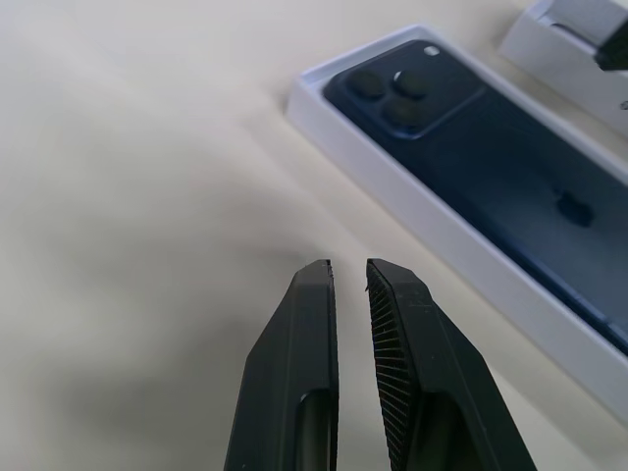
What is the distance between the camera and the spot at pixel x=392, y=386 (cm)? 6.8 centimeters.
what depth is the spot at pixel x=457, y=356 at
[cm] 6.3 centimeters.
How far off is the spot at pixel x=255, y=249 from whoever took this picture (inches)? 4.7 inches.
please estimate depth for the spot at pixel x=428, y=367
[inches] 2.4 inches.
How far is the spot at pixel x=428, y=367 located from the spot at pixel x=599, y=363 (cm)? 8.2 centimeters.
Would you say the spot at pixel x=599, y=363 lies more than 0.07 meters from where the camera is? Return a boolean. True
